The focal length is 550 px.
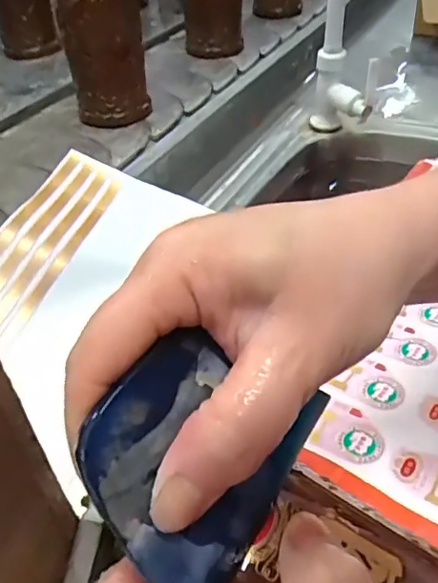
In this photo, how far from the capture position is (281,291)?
15.6 centimetres

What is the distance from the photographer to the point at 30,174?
59.3 centimetres

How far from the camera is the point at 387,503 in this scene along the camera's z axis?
0.30 metres

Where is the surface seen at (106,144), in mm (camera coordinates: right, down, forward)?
(-128, -168, 630)

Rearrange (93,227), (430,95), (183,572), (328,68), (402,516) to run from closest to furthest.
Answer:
(183,572) → (402,516) → (93,227) → (328,68) → (430,95)

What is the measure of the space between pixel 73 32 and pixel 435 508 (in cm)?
56.7

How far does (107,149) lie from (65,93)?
12.8 centimetres

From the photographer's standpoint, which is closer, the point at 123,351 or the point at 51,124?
the point at 123,351

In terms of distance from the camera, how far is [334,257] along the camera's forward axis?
0.16m

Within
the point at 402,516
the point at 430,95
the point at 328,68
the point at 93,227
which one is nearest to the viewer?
the point at 402,516

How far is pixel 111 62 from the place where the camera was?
61.4cm

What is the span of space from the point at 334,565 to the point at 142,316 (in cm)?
8.1

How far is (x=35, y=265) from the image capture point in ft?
1.53

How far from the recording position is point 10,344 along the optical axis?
0.46 m

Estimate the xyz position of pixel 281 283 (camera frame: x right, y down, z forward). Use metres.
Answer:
(0.018, -0.002, 0.156)

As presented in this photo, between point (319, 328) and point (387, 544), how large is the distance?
7.2cm

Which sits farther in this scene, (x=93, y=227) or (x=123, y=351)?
(x=93, y=227)

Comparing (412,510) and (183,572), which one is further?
(412,510)

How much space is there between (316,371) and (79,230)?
35.7 centimetres

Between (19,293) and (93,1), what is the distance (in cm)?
32.1

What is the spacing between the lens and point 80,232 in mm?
474

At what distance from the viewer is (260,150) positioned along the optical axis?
65.1 centimetres

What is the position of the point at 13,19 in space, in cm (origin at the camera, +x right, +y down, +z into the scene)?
(-29.8, -39.6, 80.4)
